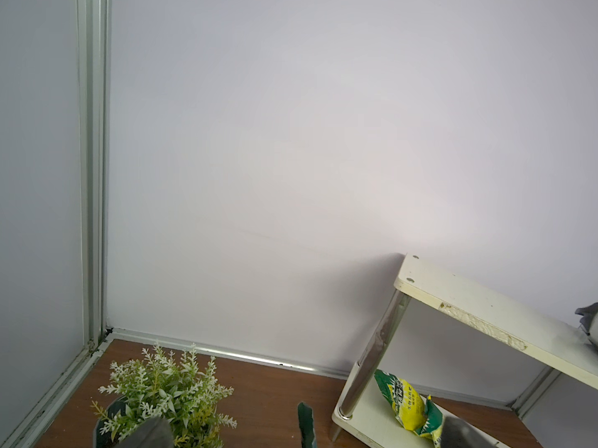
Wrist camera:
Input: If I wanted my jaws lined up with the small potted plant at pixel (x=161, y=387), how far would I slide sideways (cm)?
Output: Left: 16.7 cm.
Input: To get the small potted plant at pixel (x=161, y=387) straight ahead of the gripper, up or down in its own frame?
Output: Down.
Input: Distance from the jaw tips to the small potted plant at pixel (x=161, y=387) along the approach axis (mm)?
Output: 173 mm.
